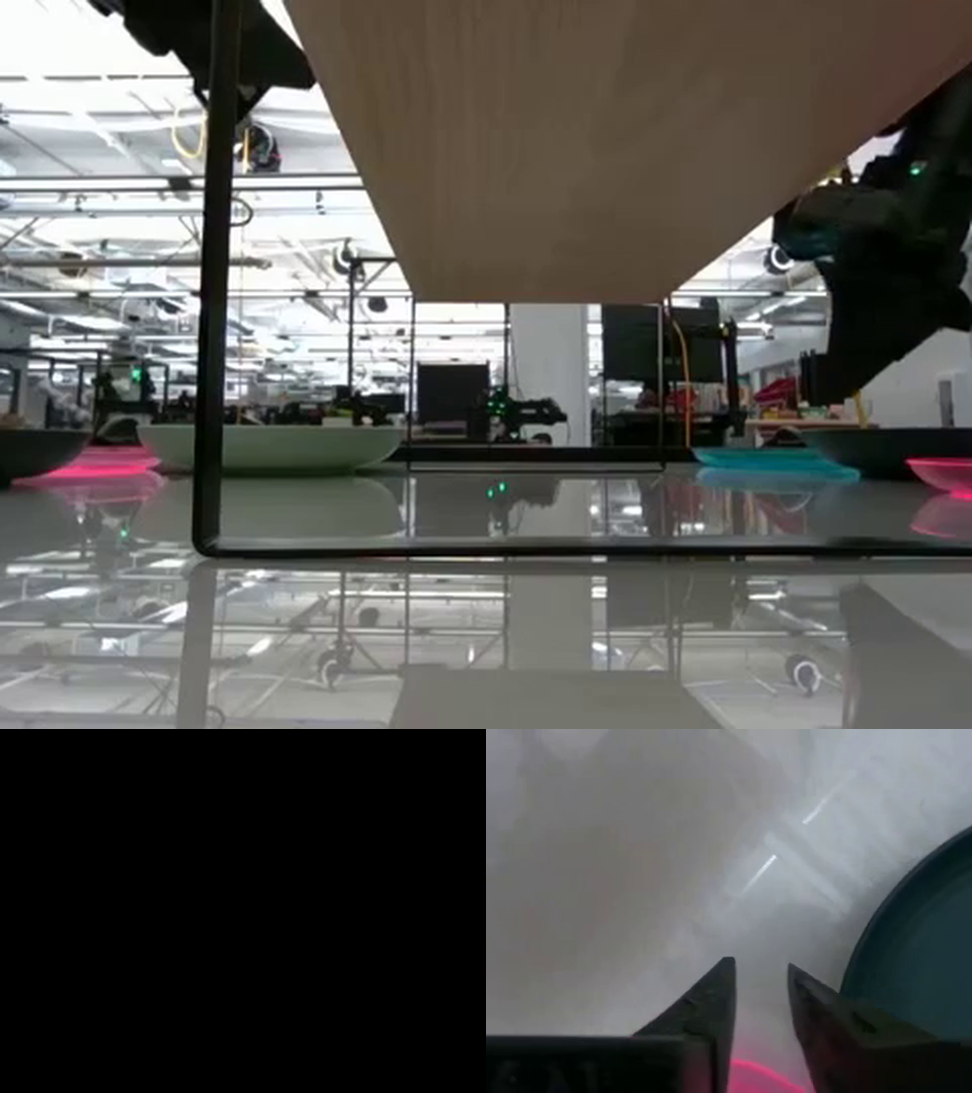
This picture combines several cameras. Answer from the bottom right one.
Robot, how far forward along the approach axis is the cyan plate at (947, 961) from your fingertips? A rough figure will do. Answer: about 3 centimetres
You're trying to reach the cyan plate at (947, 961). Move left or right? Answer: right
